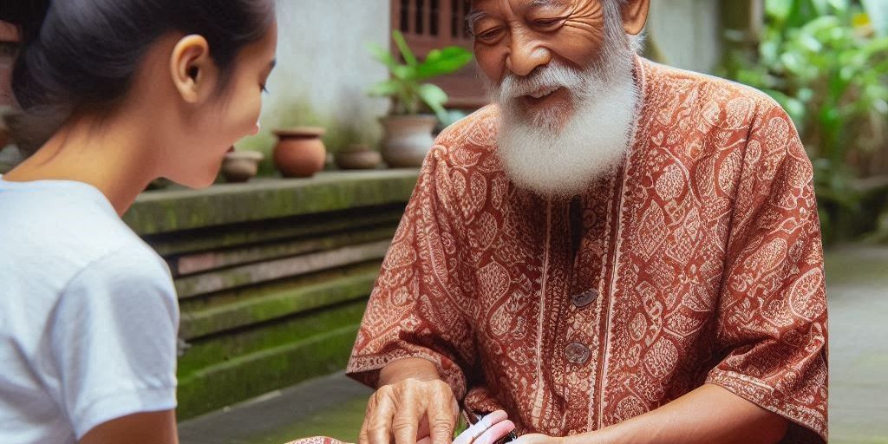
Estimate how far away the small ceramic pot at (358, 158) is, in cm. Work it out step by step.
Opposite edges: (334, 158), (381, 158)
Actual size: about 25.1 cm
Size in pixels = 381 - 334 = 47 px
Focal length: about 1130 px
Depth = focal length * actual size / size in pixels = 1130 * 25.1 / 47 = 603.5 cm
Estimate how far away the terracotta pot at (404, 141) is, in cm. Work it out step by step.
Opposite edges: (380, 141), (433, 141)
Actual size: about 29.5 cm
Size in pixels = 433 - 380 = 53 px
Depth = focal length * actual size / size in pixels = 1130 * 29.5 / 53 = 629.0 cm
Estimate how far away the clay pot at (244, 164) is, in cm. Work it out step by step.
Opposite edges: (221, 166), (259, 166)
Actual size: about 17.3 cm
Size in pixels = 259 - 221 = 38 px
Depth = focal length * actual size / size in pixels = 1130 * 17.3 / 38 = 514.4 cm
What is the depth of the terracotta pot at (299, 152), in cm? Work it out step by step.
Opposite edges: (272, 152), (326, 152)
Actual size: about 26.6 cm
Size in pixels = 326 - 272 = 54 px
Depth = focal length * actual size / size in pixels = 1130 * 26.6 / 54 = 556.6 cm
